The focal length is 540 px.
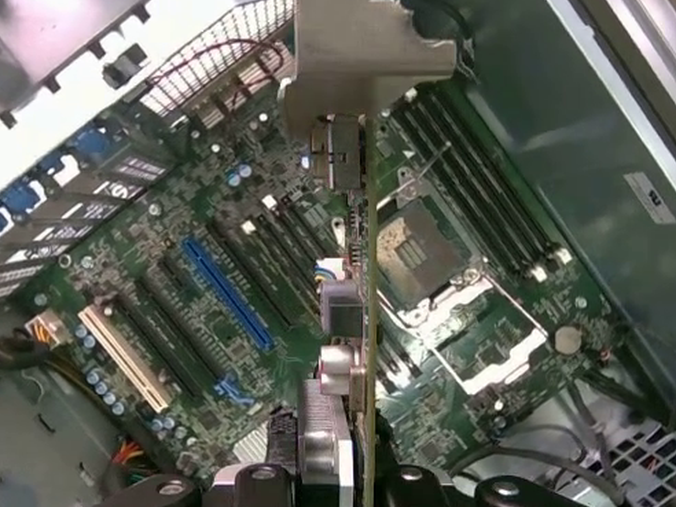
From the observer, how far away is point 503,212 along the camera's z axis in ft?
1.229

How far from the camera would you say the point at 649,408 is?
0.399 m

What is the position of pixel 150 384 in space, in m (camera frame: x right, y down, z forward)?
(-0.125, 0.087, 0.350)

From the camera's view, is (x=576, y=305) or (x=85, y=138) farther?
(x=576, y=305)

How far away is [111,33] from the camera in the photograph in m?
0.366

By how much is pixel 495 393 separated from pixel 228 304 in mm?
190

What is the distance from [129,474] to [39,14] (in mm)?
311

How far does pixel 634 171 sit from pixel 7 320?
1.209 feet

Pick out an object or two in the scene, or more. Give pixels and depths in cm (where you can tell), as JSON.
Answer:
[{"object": "motherboard", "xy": [193, 345], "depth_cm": 35.5}, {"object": "gpu", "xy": [366, 276]}]

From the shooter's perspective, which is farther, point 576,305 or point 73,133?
point 576,305

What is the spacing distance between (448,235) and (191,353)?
19.1cm

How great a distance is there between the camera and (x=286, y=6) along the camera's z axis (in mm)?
298

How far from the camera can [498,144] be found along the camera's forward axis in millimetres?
373

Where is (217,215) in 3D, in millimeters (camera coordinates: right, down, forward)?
(-81, -26, 361)

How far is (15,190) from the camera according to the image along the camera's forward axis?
23.2 cm

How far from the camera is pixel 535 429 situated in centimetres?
39.1

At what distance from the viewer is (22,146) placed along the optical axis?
0.674 feet
